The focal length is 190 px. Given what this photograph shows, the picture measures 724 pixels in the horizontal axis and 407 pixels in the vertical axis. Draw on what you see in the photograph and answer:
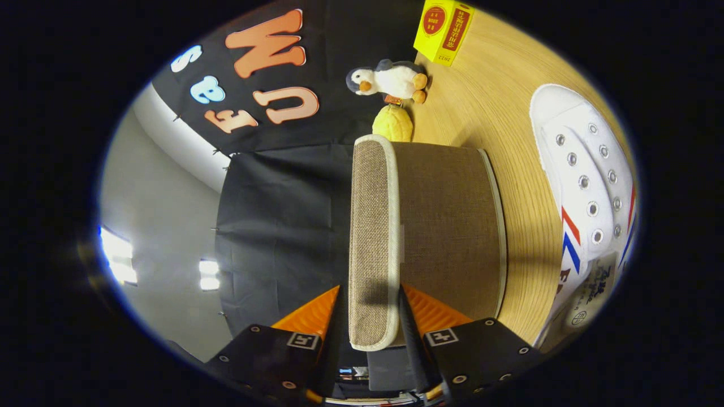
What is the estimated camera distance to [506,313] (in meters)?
0.14

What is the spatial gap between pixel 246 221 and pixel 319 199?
52.1cm

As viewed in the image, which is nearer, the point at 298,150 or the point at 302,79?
the point at 302,79

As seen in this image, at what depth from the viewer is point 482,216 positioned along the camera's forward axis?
183 millimetres

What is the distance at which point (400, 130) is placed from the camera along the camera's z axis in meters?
0.48

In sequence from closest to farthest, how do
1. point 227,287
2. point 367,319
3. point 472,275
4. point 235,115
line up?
point 367,319
point 472,275
point 235,115
point 227,287

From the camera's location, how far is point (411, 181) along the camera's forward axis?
190 millimetres

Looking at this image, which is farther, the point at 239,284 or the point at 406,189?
the point at 239,284

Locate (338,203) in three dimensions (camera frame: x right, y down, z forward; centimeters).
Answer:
(-17.1, -5.2, 104.1)

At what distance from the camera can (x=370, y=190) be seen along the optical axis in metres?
0.15

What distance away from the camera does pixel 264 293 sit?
36.35 inches

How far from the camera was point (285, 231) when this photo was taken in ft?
3.28

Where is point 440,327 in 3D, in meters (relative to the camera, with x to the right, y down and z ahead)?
(0.039, 0.072, 0.077)

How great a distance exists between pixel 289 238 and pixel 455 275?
997mm

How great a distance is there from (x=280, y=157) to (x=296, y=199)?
1.163ft

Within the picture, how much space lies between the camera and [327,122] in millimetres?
868

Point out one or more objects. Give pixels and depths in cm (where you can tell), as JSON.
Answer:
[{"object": "table", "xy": [509, 113], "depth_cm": 14.1}, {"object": "white shoe", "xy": [589, 192]}, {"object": "storage box", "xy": [446, 226], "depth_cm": 17.9}]

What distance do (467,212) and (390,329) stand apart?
15.4 centimetres
